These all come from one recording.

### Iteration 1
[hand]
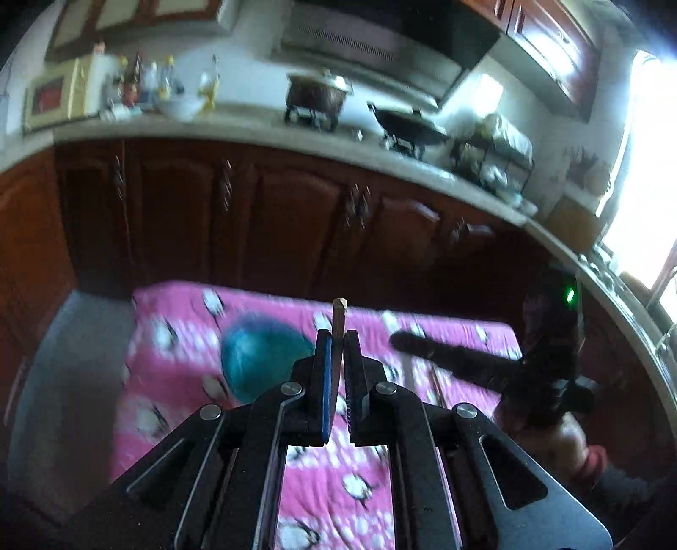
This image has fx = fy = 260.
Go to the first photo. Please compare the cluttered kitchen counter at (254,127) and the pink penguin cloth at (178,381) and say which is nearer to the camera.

pink penguin cloth


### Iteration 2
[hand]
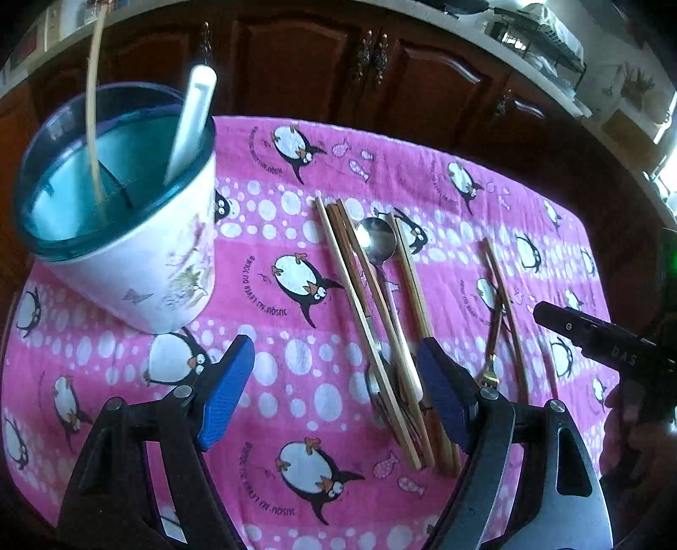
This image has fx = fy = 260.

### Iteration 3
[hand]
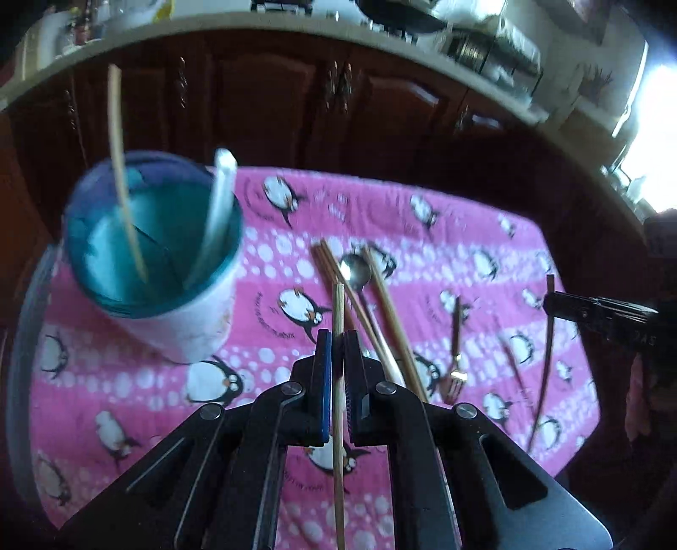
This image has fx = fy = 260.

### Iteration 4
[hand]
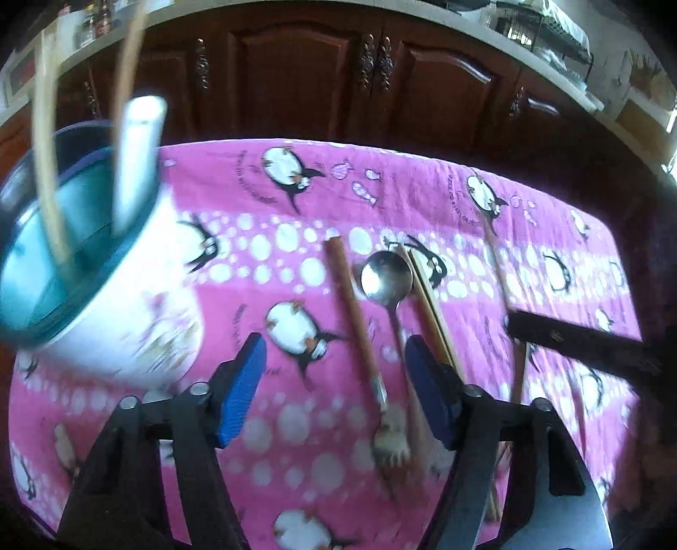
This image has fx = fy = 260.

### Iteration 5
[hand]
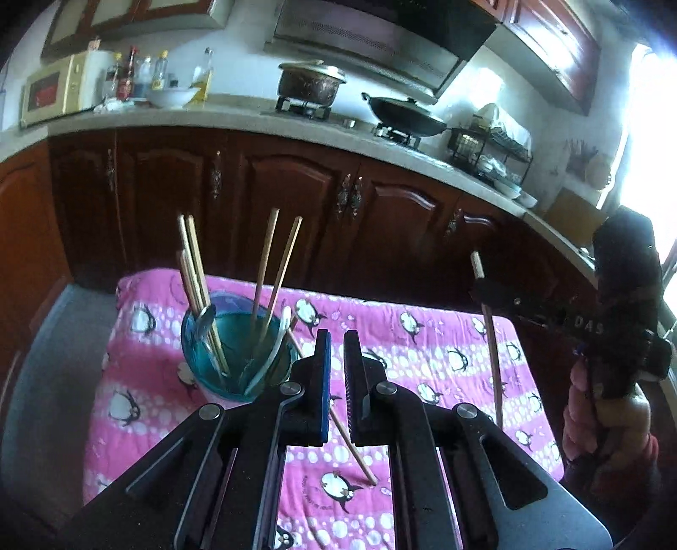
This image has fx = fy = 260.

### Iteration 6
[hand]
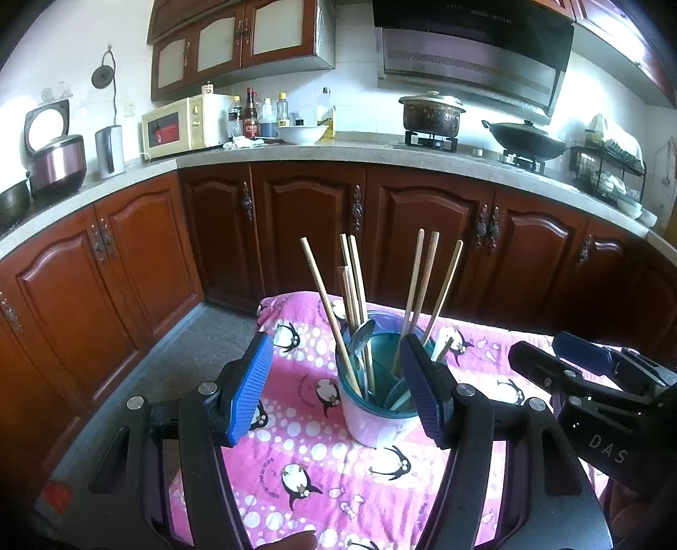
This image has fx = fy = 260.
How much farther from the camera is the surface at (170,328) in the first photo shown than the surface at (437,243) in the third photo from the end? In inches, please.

5

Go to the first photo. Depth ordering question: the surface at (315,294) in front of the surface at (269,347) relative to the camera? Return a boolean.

false

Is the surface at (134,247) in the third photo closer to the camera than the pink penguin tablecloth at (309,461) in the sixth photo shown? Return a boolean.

true

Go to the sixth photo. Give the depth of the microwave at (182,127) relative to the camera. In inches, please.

37

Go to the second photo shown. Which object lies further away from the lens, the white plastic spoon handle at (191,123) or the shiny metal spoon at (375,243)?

shiny metal spoon

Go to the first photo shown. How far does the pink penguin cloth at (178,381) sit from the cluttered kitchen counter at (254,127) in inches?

25

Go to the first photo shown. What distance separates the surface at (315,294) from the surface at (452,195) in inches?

25

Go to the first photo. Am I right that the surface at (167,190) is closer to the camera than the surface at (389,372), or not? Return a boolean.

false

